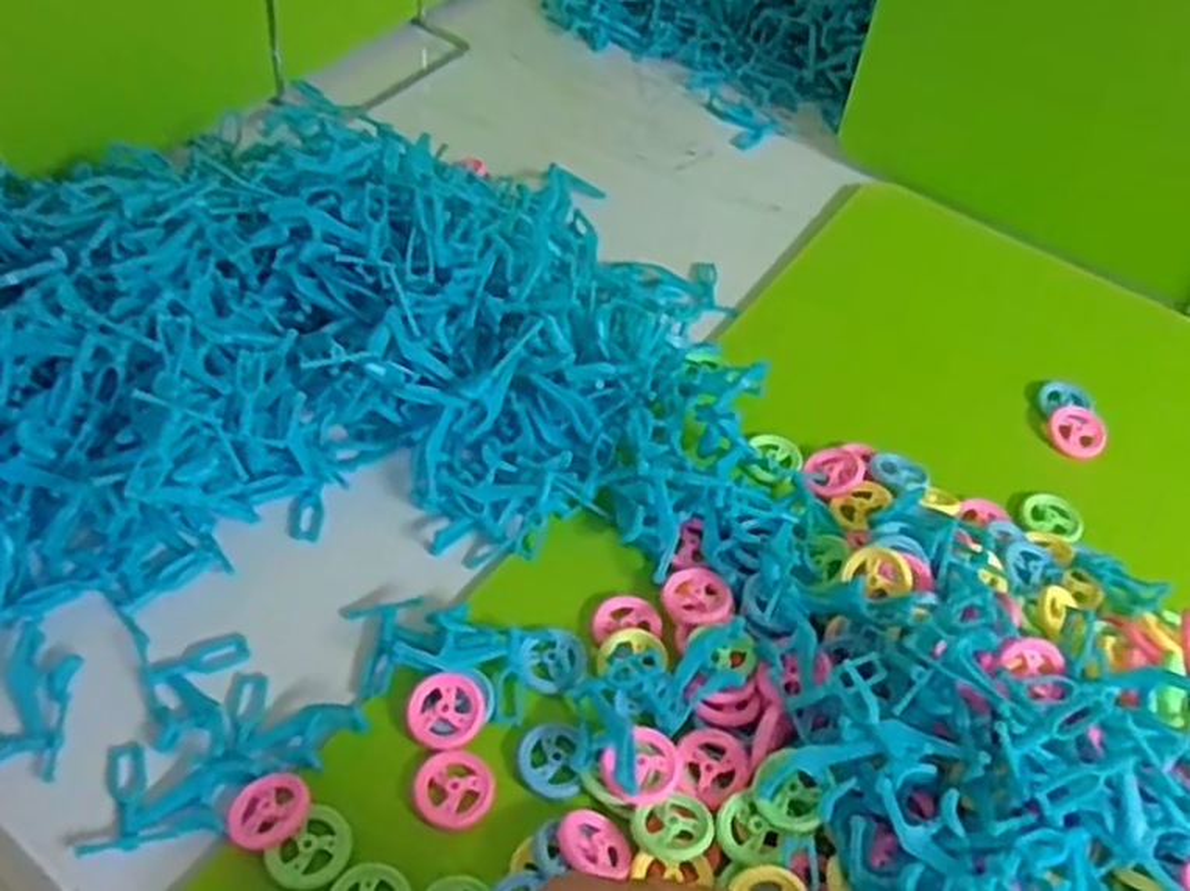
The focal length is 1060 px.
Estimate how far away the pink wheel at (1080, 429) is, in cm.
55.3
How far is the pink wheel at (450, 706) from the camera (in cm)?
41.3
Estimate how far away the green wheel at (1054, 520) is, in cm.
51.7
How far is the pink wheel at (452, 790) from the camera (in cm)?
39.5
